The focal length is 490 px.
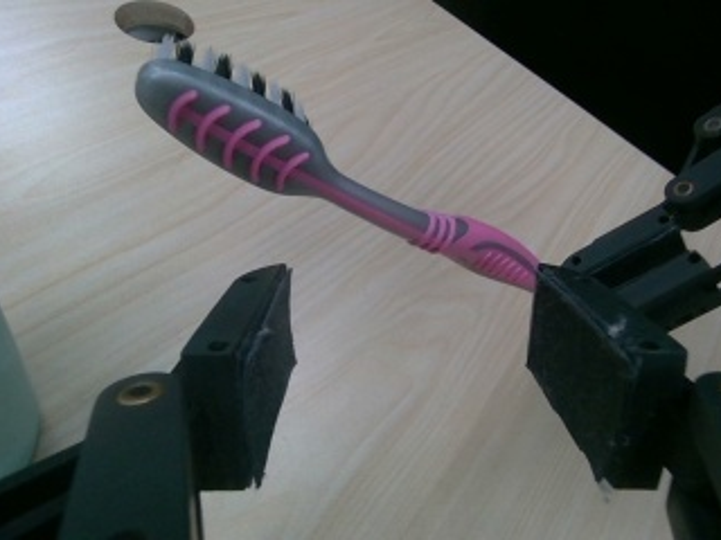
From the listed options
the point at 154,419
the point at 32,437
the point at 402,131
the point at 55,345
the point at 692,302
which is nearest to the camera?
the point at 154,419

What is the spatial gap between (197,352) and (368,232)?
207 mm

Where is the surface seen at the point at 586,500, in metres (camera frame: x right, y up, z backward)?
(0.104, -0.106, -0.221)

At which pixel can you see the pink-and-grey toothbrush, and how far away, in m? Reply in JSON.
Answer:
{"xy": [271, 145], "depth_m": 0.097}

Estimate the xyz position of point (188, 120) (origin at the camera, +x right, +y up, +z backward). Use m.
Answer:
(-0.033, 0.029, -0.094)

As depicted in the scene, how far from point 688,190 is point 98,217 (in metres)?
0.241

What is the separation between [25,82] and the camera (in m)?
0.268

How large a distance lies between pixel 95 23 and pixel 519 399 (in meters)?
0.339

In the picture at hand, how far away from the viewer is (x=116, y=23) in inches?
12.47

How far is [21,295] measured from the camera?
20.3 cm

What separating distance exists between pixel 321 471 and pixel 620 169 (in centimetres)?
33.6

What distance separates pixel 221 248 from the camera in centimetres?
24.3

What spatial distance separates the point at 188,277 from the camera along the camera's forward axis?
22.8 cm

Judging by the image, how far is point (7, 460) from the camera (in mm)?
147

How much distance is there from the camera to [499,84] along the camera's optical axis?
16.08 inches

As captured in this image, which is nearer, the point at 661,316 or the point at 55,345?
the point at 661,316

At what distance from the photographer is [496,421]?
9.10 inches

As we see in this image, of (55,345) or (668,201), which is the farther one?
(55,345)
